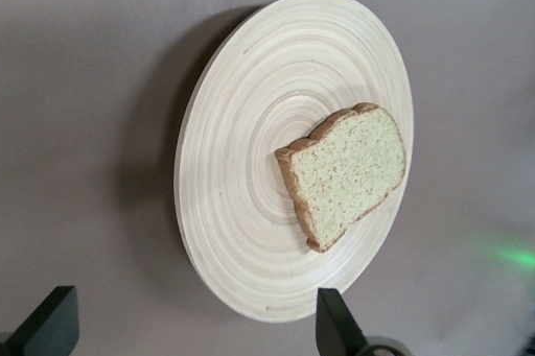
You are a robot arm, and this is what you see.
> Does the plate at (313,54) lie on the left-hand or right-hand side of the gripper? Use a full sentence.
Relative to my fingers, the plate at (313,54) is on my right.
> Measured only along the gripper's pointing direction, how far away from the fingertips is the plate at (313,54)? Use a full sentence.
The forward offset of the plate at (313,54) from the gripper's fingertips along the gripper's pointing direction is 22.4 centimetres.
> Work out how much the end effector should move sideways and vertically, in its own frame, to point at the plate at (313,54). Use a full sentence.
To line the gripper up with the plate at (313,54) in its own frame, it should move 9.5 centimetres right and 14.0 centimetres up.
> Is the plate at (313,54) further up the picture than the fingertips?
Yes.
